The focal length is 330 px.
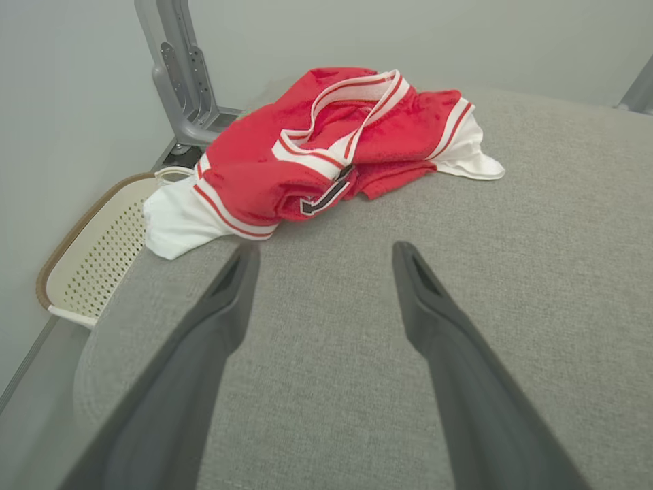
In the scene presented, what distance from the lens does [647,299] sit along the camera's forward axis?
0.24 metres

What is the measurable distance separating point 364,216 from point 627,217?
225 millimetres

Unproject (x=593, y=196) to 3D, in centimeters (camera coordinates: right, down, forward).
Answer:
(23.8, -4.3, 29.7)

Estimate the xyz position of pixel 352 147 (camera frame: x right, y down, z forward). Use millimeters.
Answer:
(20, -77, 262)

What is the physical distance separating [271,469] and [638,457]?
8.47 inches

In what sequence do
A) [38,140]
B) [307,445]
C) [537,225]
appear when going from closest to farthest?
[307,445]
[537,225]
[38,140]

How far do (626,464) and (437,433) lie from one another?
4.34 inches

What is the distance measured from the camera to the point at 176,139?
0.83 metres

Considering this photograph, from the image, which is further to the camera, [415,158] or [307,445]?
[415,158]

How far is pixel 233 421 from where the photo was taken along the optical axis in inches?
8.07

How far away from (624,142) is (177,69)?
36.15 inches

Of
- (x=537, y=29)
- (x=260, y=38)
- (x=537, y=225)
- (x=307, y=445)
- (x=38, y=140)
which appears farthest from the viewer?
(x=260, y=38)

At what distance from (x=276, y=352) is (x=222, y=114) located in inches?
34.69

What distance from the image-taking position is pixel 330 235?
0.893 feet

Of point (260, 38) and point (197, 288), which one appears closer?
point (197, 288)

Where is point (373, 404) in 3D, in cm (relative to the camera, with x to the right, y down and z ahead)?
(2.9, 9.8, 20.7)

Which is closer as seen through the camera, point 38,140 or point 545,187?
point 545,187

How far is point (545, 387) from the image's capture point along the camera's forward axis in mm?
210

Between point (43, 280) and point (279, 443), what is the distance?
482mm

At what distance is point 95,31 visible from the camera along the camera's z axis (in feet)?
1.71

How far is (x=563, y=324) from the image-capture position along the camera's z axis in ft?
0.75

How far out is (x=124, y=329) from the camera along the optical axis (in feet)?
0.80

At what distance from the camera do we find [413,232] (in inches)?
10.71
